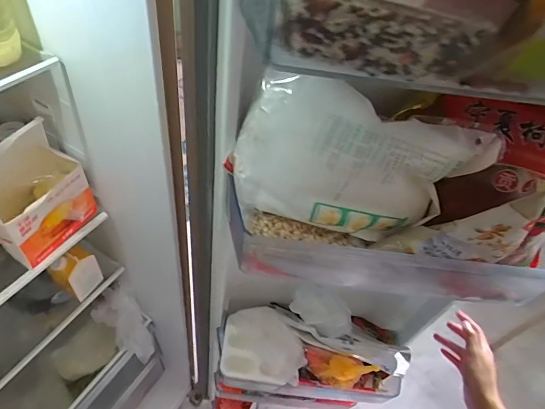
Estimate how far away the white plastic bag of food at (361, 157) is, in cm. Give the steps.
Opposite edges: (244, 120), (499, 157)
Real span ≈ 24.1 cm
Span in the image = √((499 − 244)² + (157 − 120)²) = 258 px
Focal length ≈ 370 px
Distance from the camera = focal length × real span / span in the image = 370 × 24.1 / 258 = 34.6 cm
